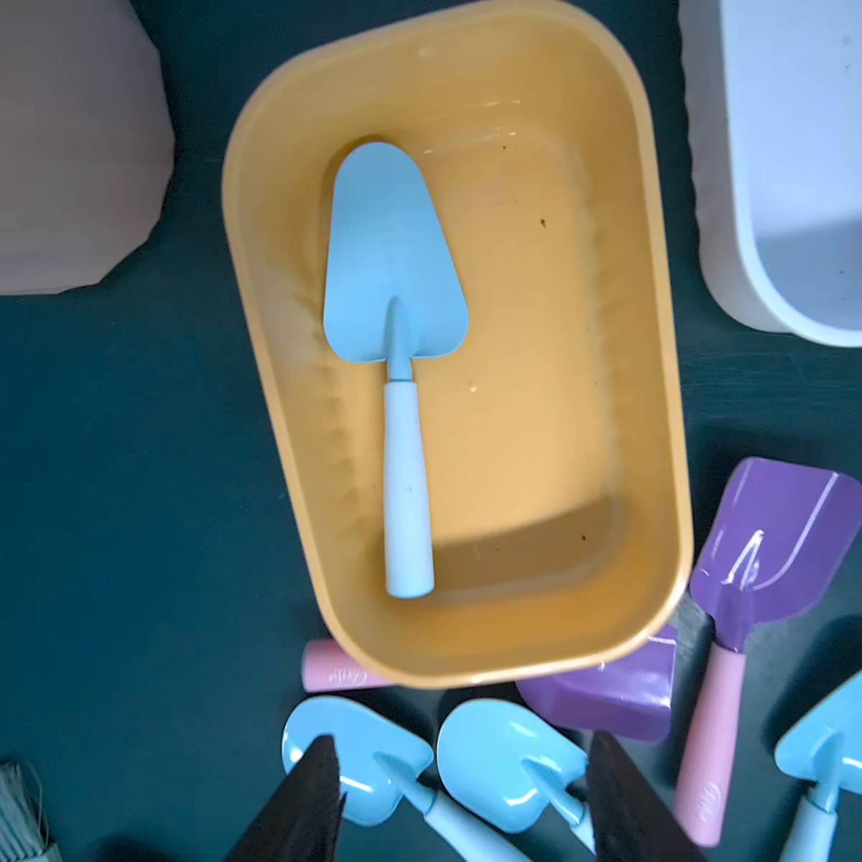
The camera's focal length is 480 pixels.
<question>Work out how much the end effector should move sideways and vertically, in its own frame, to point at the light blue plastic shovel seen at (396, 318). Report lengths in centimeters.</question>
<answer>Move 3.4 cm to the left and 3.4 cm up.</answer>
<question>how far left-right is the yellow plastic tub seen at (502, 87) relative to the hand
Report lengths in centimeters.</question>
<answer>My estimate is 1.6 cm to the right.</answer>
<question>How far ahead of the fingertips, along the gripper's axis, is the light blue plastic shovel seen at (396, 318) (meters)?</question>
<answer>About 0.185 m.</answer>
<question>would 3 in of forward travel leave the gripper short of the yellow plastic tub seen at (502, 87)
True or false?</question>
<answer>True</answer>
